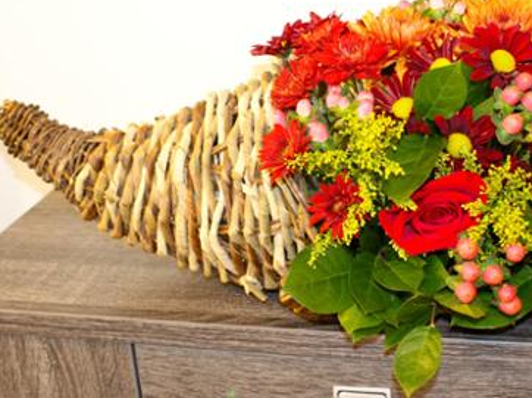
What's the camera depth reading for the red rose near (x=434, y=215)?
Approximately 84.4 cm.
Tell me the distance from the camera to the orange chrysanthemum near (x=515, y=12).
Approximately 87.0 cm.
Work out how far the surface at (x=453, y=203) is from the camera's viewpoint.
Approximately 83.9 cm.
Report the depth value at the cabinet drawer near (x=340, y=370).
Approximately 92.8 cm.
The wicker cornucopia basket closer than the surface at (x=25, y=37)? Reply YES or NO.
YES.
Estimate the real-world distance between the wicker cornucopia basket near (x=178, y=182) and the red rose near (x=434, y=215).
Approximately 18.8 cm.
distance from camera to the surface at (x=16, y=282)?
Approximately 100.0 cm.
What is the depth value of the surface at (x=425, y=49)?
Approximately 86.9 cm.
